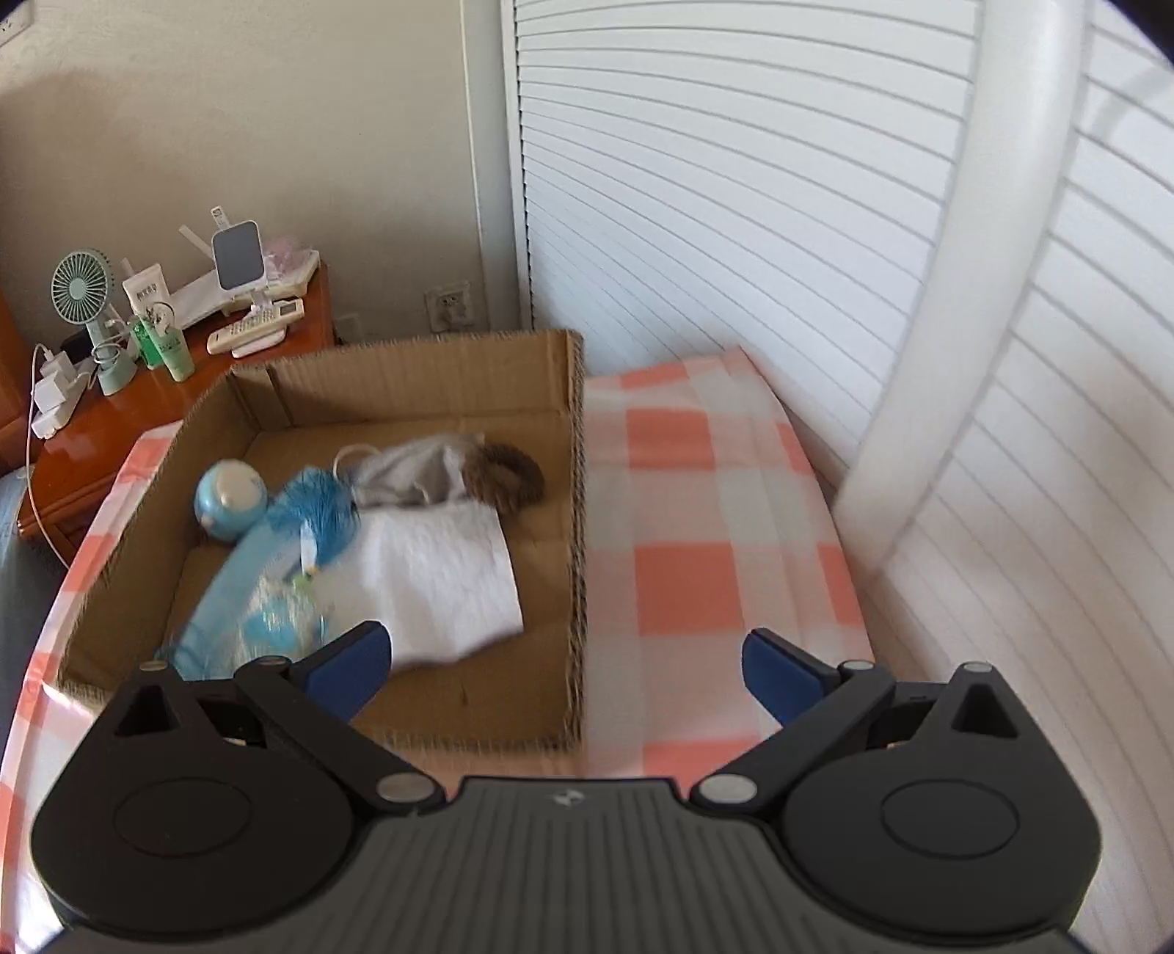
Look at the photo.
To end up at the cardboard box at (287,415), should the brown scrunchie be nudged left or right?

left

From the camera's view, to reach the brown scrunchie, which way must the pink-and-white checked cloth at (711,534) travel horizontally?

left

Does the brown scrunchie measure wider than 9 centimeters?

no

